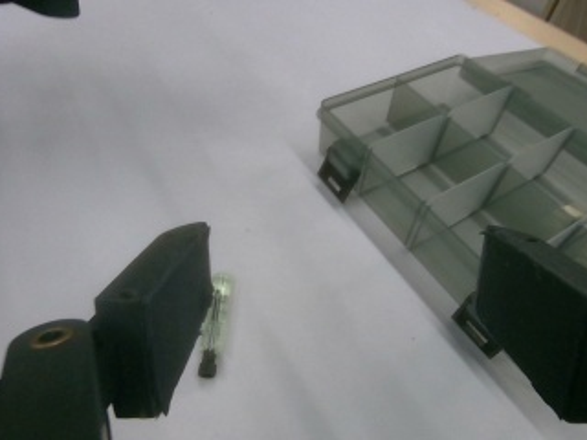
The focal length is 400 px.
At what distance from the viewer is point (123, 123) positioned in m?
0.29

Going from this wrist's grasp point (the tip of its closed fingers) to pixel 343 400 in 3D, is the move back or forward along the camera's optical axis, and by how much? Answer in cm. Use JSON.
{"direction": "forward", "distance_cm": 6.8}

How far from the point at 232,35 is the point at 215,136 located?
14.3 centimetres

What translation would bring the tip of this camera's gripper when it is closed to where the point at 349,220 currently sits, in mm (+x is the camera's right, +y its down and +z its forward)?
(22, -6, 131)

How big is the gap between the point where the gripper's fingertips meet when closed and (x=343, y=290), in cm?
10.8

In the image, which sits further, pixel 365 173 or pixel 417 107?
pixel 417 107

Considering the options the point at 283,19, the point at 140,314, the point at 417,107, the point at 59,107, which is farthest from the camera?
the point at 283,19

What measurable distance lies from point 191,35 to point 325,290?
11.13 inches

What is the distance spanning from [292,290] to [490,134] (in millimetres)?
196

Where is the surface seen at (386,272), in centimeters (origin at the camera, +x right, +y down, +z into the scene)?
(5.2, 2.9, 22.2)

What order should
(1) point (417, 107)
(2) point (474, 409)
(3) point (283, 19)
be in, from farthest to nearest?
(3) point (283, 19) > (1) point (417, 107) > (2) point (474, 409)

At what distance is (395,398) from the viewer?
0.594 feet

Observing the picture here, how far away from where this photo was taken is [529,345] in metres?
0.08

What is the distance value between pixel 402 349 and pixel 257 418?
7.6 cm

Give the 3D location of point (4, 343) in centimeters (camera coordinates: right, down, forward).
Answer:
(-13.5, 5.8, 19.0)

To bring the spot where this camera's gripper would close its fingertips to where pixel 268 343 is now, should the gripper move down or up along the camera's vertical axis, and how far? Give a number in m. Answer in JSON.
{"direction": "down", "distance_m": 0.054}

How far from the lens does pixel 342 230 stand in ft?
0.78

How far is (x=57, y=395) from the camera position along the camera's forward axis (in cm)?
5.2

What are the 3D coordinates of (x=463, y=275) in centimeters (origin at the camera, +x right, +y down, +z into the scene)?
(8.4, 2.8, 19.4)

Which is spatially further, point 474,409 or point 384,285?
point 384,285

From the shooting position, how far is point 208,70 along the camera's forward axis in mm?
337

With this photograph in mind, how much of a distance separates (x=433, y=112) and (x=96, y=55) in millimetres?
282

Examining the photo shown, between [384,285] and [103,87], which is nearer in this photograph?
[384,285]

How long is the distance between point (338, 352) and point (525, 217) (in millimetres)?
133

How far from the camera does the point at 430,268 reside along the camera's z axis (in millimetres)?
216

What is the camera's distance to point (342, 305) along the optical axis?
0.21 meters

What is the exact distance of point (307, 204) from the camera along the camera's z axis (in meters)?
0.25
